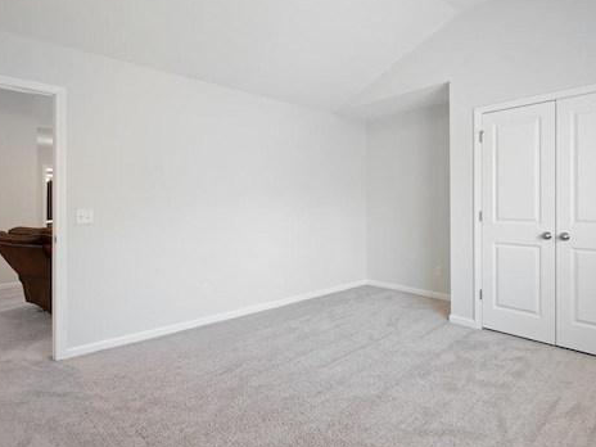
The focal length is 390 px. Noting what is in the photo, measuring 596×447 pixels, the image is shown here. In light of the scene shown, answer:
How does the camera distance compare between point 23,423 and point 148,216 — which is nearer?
point 23,423

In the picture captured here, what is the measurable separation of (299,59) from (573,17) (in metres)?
2.33

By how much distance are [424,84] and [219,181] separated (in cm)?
232

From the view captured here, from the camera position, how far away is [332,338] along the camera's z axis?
344cm

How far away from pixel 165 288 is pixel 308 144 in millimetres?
2364

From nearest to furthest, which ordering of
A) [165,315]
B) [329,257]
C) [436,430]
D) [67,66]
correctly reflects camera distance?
1. [436,430]
2. [67,66]
3. [165,315]
4. [329,257]

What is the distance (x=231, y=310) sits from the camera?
419cm

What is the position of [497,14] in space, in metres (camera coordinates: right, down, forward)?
(1.77, -1.84, 3.28)

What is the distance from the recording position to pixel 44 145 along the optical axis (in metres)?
7.57

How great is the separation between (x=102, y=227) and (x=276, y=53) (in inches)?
85.7

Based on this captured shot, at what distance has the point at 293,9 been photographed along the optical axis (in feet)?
10.4

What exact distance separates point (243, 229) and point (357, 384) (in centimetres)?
220

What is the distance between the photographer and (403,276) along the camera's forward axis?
5.13m

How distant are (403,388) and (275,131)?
3.06 meters

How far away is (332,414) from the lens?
226 centimetres

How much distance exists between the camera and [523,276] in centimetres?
326

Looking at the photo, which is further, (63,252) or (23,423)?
(63,252)

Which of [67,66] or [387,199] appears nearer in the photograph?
[67,66]

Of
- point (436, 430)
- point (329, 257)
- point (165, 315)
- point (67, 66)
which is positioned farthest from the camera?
point (329, 257)

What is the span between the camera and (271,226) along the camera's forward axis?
14.9 ft

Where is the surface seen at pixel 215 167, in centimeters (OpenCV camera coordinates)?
(-82, -57, 402)

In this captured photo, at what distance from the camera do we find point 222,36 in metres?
3.34

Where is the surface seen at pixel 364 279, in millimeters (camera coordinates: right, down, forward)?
(971, 804, 5622)
